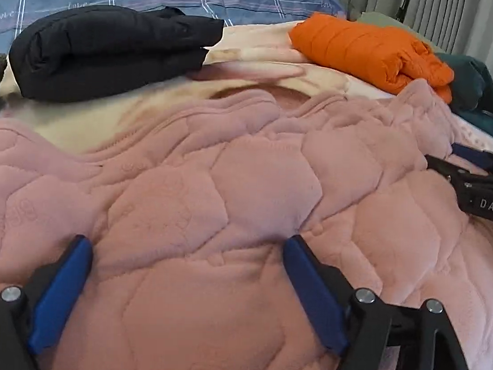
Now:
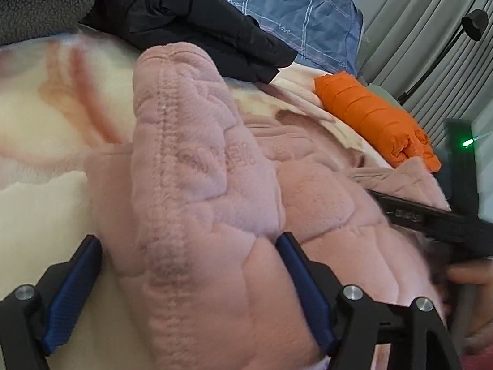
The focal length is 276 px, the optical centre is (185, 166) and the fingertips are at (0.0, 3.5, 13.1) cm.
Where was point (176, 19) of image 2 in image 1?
[64, 59]
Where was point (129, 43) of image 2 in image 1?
[38, 100]
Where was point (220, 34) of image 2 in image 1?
[116, 48]
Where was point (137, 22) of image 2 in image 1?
[28, 81]
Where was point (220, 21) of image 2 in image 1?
[107, 38]
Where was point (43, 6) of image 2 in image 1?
out of view
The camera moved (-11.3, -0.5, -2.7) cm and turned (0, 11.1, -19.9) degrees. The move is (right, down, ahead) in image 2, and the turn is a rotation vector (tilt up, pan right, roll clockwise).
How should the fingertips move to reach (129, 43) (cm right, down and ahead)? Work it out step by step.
In image 1: (38, 100)
Lens distortion: too large to triangulate
Depth by eye ≈ 25.5 cm
Right of the camera ≈ -5.7 cm
Down from the camera ≈ -12.4 cm
Offset = (right, down, depth) - fingertips = (-5.7, -12.4, 25.5) - (0.0, 3.5, 13.1) = (-5.7, -15.9, 12.4) cm
Between the fingers? no
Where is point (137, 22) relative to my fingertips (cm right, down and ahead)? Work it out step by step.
In image 1: (28, 81)
Lens distortion: too large to triangulate
Depth by eye ≈ 23.0 cm
Right of the camera ≈ -4.5 cm
Down from the camera ≈ -13.5 cm
Offset = (right, down, depth) - fingertips = (-4.5, -13.5, 23.0) - (0.0, 3.5, 13.1) = (-4.5, -17.0, 9.9) cm
Between the fingers? no
